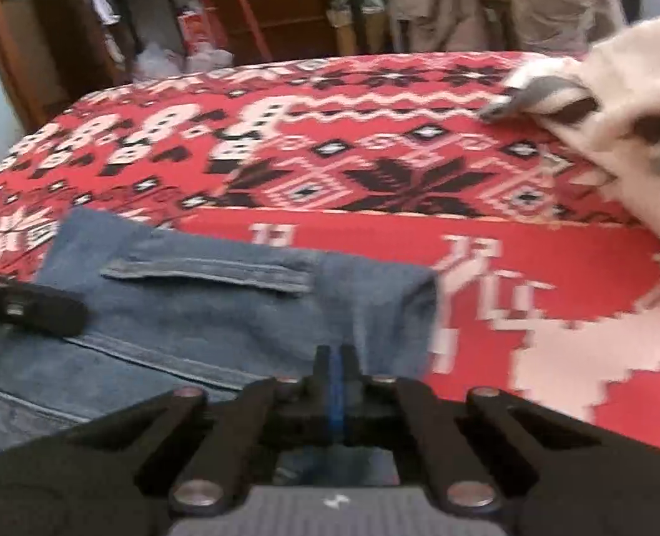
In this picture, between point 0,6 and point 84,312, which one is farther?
point 0,6

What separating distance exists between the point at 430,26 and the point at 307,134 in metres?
0.833

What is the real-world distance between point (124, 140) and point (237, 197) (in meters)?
0.221

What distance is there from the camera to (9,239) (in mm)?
352

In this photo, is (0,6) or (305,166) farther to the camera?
(0,6)

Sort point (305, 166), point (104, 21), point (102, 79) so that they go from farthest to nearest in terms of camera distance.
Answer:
point (102, 79)
point (104, 21)
point (305, 166)

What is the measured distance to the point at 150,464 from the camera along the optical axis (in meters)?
0.064

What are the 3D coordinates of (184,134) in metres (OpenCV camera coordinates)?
(-0.142, -0.129, 0.424)

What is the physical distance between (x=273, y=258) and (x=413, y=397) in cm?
13.1

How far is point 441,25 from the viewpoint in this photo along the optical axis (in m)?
0.986

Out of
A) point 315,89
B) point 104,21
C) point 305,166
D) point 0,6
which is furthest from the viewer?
point 104,21

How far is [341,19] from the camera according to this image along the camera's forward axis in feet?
5.020

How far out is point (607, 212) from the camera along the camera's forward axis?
233mm

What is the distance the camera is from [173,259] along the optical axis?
0.741 ft

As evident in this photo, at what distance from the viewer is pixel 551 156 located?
0.284m

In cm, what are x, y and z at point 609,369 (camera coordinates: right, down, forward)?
(11.6, 4.3, 16.6)

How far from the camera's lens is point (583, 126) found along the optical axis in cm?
27.6

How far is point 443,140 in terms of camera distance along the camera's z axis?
324 mm

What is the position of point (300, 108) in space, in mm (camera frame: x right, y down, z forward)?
(-28, -148, 415)

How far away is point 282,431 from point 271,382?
0.014 m

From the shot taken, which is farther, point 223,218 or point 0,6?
point 0,6

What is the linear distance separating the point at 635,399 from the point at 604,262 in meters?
0.080

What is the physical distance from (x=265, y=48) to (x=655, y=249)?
1.694m
